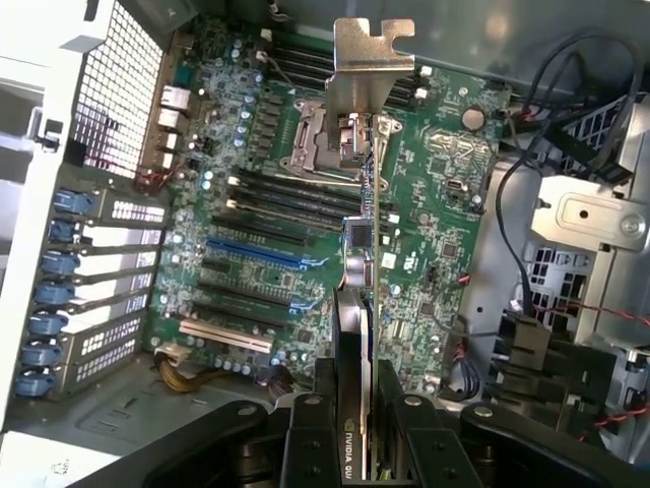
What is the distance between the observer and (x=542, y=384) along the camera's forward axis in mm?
297

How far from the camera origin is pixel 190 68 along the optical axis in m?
0.371

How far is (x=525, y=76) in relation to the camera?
0.351 metres

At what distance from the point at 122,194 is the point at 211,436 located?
24.7 cm

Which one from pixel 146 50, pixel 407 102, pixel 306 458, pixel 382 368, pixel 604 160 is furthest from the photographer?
pixel 407 102

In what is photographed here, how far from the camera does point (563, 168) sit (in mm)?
369

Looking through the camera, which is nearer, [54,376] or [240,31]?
[54,376]

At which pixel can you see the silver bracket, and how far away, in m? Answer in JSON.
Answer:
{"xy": [371, 61], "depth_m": 0.127}

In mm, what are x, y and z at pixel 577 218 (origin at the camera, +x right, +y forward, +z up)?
(184, 291, 22)

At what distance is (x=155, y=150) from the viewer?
0.356 meters

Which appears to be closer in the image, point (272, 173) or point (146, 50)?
point (146, 50)

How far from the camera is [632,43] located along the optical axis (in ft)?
0.899

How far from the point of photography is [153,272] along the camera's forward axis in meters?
0.375

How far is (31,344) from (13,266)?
60mm

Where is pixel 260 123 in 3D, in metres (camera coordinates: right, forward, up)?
(-0.060, 0.371, 0.115)

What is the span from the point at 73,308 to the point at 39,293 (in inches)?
0.97

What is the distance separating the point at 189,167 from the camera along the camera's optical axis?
357 mm

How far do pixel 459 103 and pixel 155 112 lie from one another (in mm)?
272
